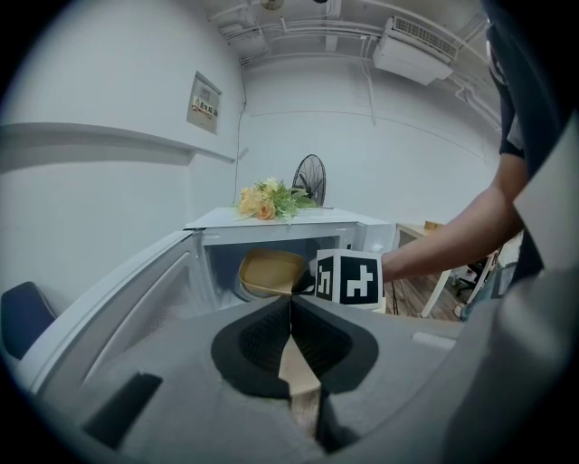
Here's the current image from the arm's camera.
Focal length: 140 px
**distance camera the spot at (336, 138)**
1.54 metres

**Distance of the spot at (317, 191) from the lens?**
1.57 metres

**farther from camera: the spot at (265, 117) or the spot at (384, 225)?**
The spot at (265, 117)

